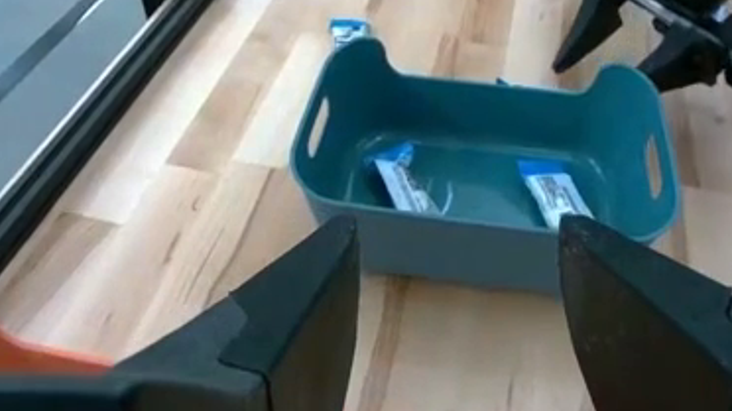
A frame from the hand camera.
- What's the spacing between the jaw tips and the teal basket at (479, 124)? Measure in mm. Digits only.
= 333
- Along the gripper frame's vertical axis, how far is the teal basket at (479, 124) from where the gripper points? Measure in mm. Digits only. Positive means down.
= 91
